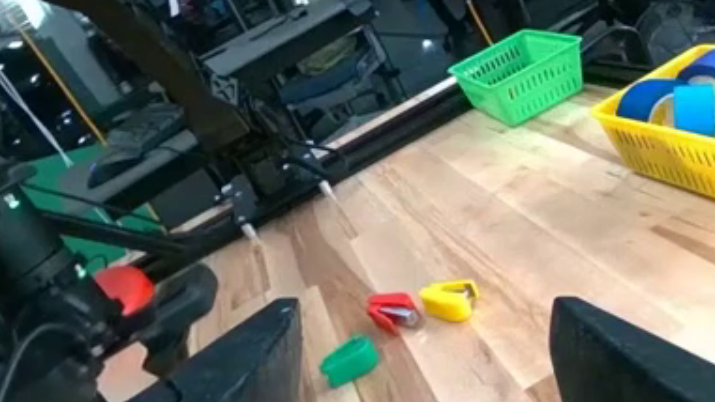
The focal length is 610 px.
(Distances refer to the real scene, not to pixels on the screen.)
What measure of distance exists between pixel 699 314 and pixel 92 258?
0.702m

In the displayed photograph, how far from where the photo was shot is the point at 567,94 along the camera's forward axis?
0.651 metres

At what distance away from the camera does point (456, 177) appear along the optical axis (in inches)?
24.13

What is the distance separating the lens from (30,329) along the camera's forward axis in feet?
1.191

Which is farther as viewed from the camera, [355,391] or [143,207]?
[143,207]

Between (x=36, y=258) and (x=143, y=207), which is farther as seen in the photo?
(x=143, y=207)

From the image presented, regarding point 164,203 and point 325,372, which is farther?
point 164,203

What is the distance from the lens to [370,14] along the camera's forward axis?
4.077ft

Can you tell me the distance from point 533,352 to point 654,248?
0.107m

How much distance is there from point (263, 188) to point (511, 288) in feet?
1.388

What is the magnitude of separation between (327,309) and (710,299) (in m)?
0.288

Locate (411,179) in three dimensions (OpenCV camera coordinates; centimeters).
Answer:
(6.0, -2.3, 66.8)

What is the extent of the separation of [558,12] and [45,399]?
3.710 metres

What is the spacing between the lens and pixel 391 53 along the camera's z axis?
3701 mm

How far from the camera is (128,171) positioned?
1.138m

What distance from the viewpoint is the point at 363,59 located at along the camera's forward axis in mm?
3501

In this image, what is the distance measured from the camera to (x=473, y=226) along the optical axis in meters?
0.513

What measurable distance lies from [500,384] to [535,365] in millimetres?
23

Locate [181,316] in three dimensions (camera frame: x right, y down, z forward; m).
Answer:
(-0.112, 0.074, 0.388)

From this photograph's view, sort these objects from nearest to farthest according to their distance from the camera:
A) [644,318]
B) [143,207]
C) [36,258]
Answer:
1. [644,318]
2. [36,258]
3. [143,207]

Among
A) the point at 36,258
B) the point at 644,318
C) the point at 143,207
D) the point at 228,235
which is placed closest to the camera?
the point at 644,318

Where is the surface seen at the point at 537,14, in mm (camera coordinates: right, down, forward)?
(1066, -1101, 3574)

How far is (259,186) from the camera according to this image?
30.17 inches
